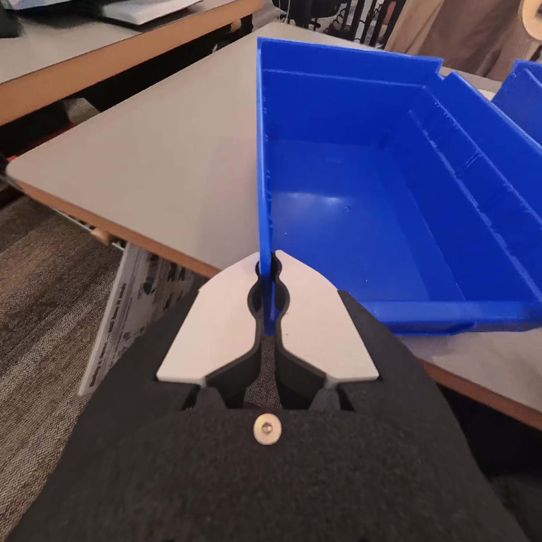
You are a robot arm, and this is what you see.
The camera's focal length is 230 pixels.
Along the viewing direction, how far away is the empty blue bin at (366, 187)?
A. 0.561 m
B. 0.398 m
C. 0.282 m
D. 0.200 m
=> C
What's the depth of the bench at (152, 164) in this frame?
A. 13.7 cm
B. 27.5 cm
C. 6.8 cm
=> B
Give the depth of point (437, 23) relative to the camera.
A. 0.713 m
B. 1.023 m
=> B
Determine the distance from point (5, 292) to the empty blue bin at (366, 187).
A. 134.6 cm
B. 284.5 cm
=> A
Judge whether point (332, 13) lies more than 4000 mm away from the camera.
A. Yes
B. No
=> B
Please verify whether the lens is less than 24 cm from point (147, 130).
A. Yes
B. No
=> B
